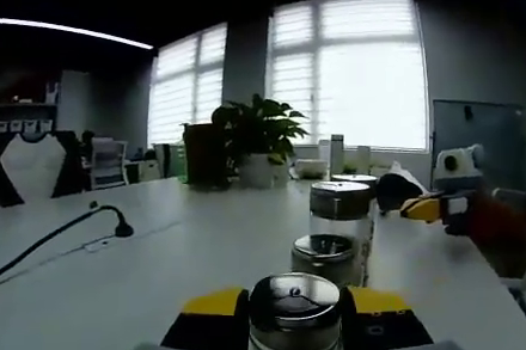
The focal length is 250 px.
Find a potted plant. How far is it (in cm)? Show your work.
Location: (261, 128)
Edge pixels: (251, 101), (281, 181)
Size in the image = sqrt((281 - 251)^2 + (181 - 101)^2) = 85 px
True size ≈ 35.5 cm
Distance = focal length * true size / size in the image = 250 * 35.5 / 85 = 104.4 cm
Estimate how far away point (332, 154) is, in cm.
123.2
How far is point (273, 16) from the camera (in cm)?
266.1
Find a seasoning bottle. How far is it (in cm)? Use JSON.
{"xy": [293, 306], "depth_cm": 10.3}
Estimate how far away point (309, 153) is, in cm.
260.1
